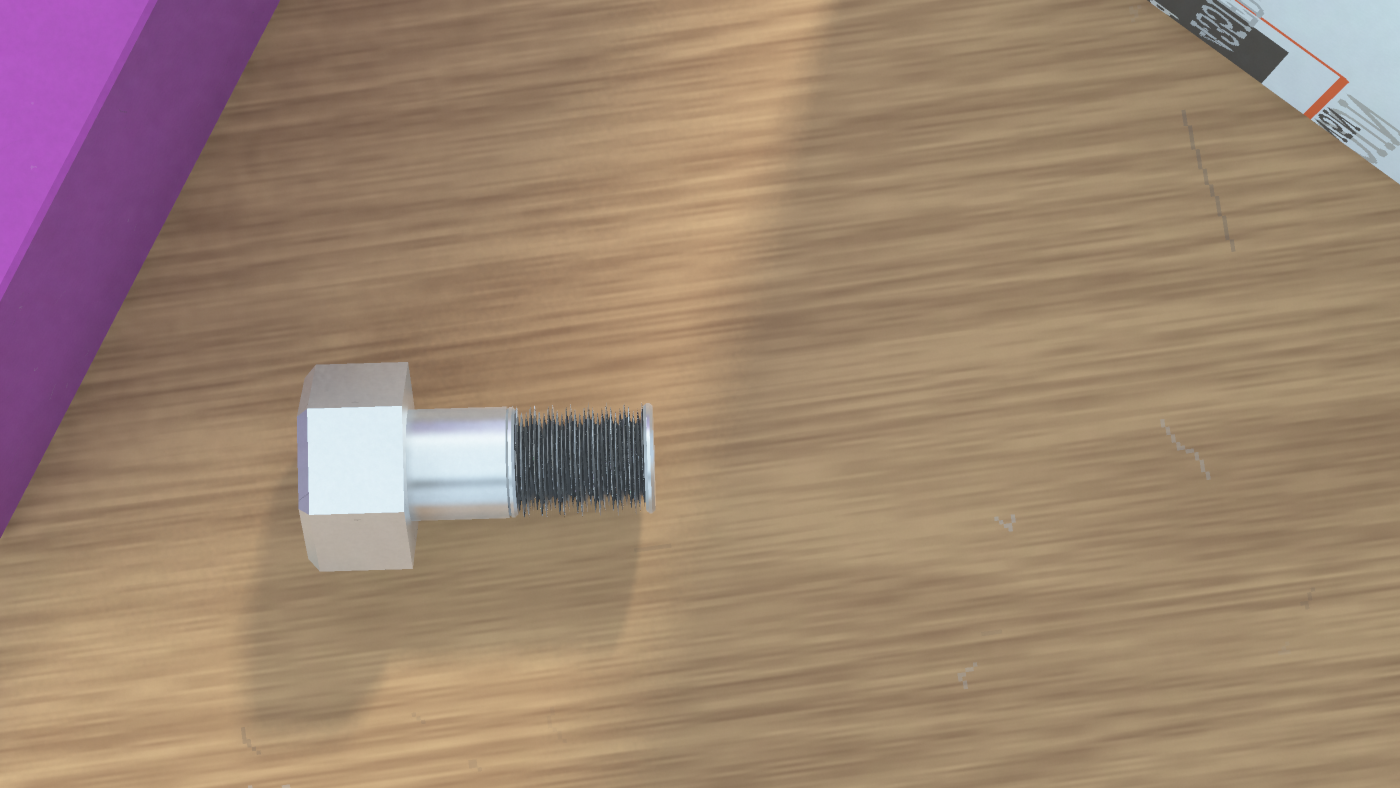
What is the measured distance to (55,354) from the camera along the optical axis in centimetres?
48.8

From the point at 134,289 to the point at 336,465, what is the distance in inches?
1.91

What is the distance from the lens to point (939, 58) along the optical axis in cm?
51.7

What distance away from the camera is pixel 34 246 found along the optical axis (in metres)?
0.447

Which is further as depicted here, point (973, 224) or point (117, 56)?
point (973, 224)

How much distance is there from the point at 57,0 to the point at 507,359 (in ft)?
0.315

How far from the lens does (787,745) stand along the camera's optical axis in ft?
1.669

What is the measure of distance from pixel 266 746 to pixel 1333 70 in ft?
0.576

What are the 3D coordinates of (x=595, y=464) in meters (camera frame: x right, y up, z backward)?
(-0.014, -0.010, -0.495)

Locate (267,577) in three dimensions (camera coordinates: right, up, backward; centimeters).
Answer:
(-6.1, -2.6, -51.1)

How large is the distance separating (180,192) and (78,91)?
0.234 feet

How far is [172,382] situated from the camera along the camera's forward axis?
1.684 feet

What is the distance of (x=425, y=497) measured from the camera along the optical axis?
1.618ft

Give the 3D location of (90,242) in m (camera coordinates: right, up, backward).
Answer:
(-0.080, 0.020, -0.475)

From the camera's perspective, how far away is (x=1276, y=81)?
1.672 ft

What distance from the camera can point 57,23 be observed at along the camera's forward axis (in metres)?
0.446

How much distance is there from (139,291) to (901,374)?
0.109m

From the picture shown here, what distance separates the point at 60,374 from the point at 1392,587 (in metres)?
0.189

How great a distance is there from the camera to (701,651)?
51.0 centimetres

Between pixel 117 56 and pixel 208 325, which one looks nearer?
pixel 117 56
